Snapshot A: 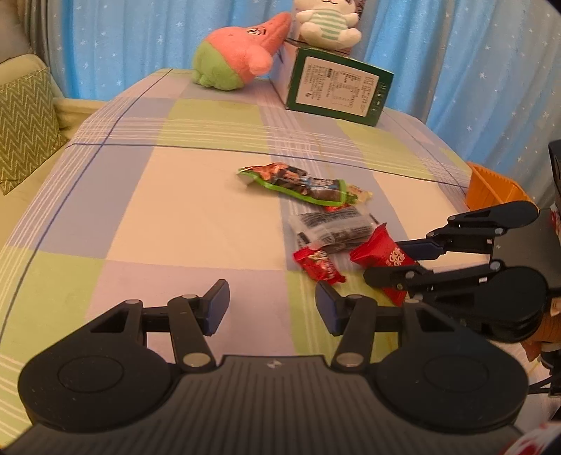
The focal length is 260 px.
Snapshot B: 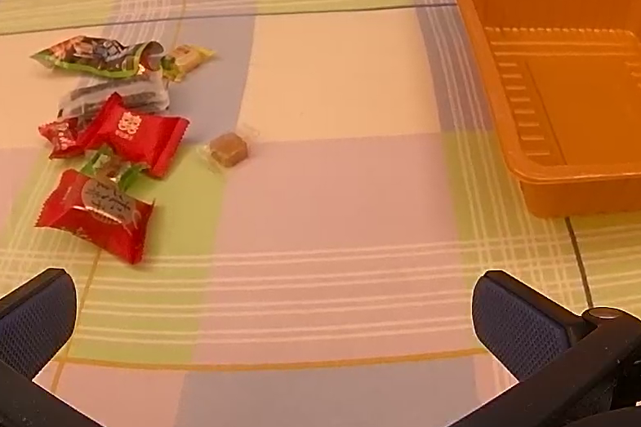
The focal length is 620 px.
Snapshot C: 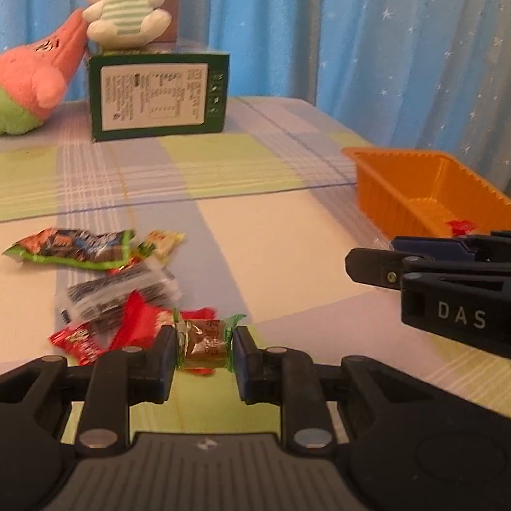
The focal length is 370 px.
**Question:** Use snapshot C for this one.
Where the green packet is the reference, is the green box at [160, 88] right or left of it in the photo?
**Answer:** Right.

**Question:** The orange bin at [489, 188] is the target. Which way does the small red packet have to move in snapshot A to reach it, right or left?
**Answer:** Right.

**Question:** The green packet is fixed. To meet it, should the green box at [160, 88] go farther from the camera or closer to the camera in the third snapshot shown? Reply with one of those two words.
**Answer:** Closer.

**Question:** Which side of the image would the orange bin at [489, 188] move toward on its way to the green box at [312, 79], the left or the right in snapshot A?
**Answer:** Left.

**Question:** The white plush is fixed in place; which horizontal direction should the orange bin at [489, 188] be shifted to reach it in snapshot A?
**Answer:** Left.

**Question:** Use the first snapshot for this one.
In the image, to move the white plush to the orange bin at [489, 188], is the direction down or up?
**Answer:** Down.

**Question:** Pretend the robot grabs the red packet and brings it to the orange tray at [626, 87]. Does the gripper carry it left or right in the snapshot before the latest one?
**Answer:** Right.

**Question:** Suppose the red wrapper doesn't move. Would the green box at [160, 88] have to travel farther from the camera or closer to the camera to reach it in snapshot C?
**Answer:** Closer.

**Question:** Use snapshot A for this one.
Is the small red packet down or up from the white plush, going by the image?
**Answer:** Down.

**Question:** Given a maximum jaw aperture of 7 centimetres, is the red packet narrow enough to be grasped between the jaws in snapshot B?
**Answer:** Yes.

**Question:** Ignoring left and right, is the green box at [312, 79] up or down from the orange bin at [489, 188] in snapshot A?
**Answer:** Up.

